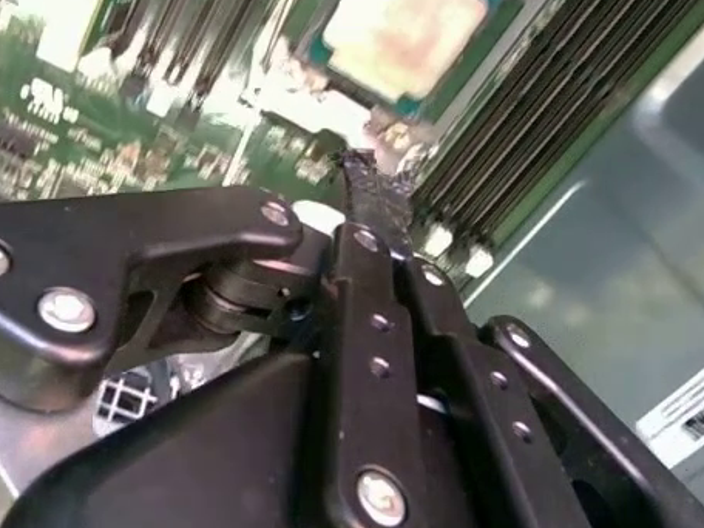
Q: What distance separates the spot at pixel column 278, row 68 from the camera?
A: roughly 8.1 inches
Q: From the camera's point of view, is the spot at pixel column 627, row 56 more than 17 inches away?
A: no
Q: Camera distance of the spot at pixel column 173, row 159?
A: roughly 9.0 inches
Q: need distance the spot at pixel column 513, row 104 to the spot at pixel column 77, row 186
A: roughly 6.6 inches
Q: What is the Euclidean distance between the spot at pixel column 173, row 159 and the spot at pixel column 212, row 153?
A: roughly 0.6 inches
Q: I want the one farther from the camera, the spot at pixel column 45, row 456 or the spot at pixel column 513, row 104.
A: the spot at pixel column 513, row 104
Q: camera to the spot at pixel column 77, row 186 distance pls
A: roughly 9.1 inches
Q: From this vantage point, how far off is the spot at pixel column 212, row 153?
A: roughly 9.0 inches
